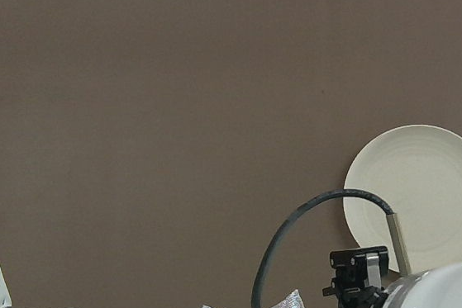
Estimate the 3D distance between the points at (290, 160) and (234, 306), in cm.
23.7
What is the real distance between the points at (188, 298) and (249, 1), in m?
0.471
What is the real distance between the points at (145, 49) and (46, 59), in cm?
15.3
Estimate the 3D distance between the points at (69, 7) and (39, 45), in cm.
7.8
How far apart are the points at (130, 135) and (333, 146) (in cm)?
31.6
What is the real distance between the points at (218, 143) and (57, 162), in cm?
24.6
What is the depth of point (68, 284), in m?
0.842
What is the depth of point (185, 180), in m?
0.869
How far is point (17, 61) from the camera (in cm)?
88.2
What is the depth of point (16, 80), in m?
0.880
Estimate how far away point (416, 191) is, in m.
0.850
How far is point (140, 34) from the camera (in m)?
0.887
